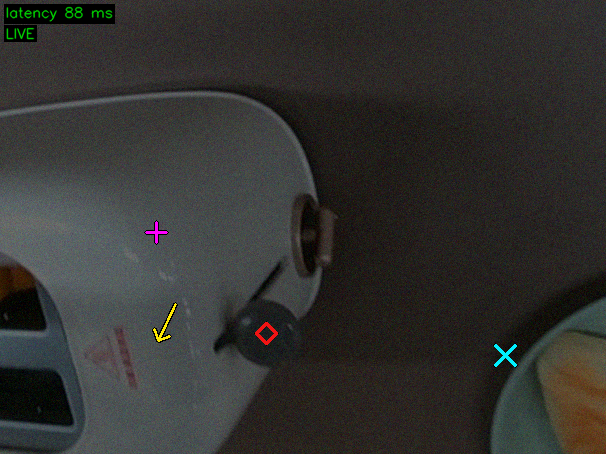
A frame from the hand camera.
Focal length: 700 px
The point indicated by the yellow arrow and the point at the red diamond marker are 36 millimetres apart.
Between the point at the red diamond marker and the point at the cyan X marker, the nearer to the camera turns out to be the point at the red diamond marker.
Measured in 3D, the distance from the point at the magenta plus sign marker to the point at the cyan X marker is 224 millimetres.
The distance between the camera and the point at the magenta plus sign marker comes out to 227 millimetres.
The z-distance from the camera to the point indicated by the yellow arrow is 227 millimetres.
